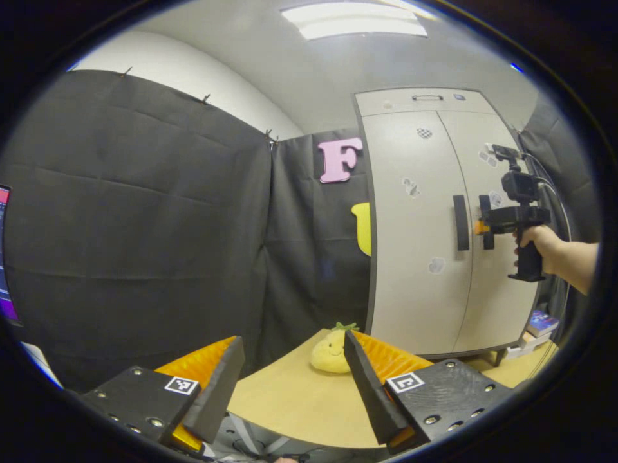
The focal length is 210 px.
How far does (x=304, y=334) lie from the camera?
1127 mm

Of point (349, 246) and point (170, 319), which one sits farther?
point (349, 246)

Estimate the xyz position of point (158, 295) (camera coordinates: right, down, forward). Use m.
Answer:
(-0.602, 0.296, 0.632)

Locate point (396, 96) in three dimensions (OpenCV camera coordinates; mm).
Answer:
(325, -543, 536)

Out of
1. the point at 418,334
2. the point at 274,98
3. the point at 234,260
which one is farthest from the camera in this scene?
the point at 274,98

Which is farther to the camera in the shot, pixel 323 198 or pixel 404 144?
pixel 323 198

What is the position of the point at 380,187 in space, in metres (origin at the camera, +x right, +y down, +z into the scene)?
(0.200, -0.138, 0.534)

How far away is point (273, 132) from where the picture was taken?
5.303 feet

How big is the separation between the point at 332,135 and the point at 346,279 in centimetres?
111.1

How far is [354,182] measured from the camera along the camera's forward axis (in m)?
1.211

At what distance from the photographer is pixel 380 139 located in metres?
0.548

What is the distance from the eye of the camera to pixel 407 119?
20.13 inches

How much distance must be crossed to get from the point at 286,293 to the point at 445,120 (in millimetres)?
1239

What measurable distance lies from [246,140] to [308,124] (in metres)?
2.376

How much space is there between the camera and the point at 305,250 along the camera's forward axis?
1.199 metres

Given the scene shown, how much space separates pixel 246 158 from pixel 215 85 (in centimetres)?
129.8

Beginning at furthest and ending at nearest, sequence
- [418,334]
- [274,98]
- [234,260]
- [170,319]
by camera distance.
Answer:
[274,98]
[234,260]
[170,319]
[418,334]

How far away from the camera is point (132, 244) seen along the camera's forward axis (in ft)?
1.866

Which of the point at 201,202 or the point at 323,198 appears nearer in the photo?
the point at 201,202

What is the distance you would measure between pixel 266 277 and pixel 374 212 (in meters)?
0.891

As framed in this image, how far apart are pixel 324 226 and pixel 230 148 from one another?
769 mm

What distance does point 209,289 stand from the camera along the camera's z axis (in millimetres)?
854

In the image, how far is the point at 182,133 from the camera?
0.757 metres
